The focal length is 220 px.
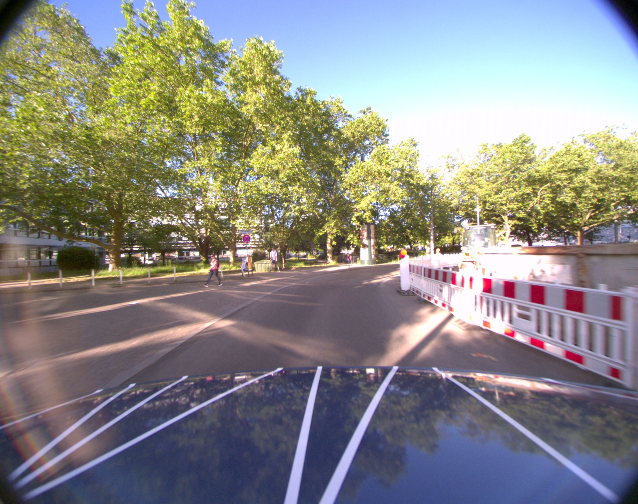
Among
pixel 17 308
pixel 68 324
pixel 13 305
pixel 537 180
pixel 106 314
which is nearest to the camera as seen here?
pixel 68 324

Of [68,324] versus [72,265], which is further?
[72,265]

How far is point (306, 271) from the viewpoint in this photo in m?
17.8

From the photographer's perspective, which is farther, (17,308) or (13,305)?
(13,305)

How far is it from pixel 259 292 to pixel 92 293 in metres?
8.78

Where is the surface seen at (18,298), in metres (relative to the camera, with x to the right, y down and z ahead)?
(-13.64, 2.01, 10.12)

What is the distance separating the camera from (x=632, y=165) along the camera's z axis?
23.4 m

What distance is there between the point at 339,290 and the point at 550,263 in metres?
6.69

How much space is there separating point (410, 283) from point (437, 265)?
1015 centimetres

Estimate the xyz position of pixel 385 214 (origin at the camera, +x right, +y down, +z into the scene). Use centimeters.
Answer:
(752, -459, 2592)

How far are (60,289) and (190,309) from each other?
11.6 m

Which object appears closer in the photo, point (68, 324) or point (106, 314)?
point (68, 324)

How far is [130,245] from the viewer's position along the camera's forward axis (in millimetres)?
44645

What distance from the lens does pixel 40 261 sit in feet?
93.7

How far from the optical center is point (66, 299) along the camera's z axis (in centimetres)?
955

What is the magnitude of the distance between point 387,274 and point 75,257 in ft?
126

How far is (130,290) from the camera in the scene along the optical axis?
11346mm

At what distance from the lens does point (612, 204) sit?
28.1m

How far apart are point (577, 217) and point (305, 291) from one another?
42.8 meters

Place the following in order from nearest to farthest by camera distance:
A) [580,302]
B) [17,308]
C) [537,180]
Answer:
[580,302]
[17,308]
[537,180]

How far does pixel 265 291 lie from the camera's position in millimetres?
9689

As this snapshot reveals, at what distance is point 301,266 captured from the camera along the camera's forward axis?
21507 mm

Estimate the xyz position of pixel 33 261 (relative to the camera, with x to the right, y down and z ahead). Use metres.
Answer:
(-36.53, 0.88, 28.51)
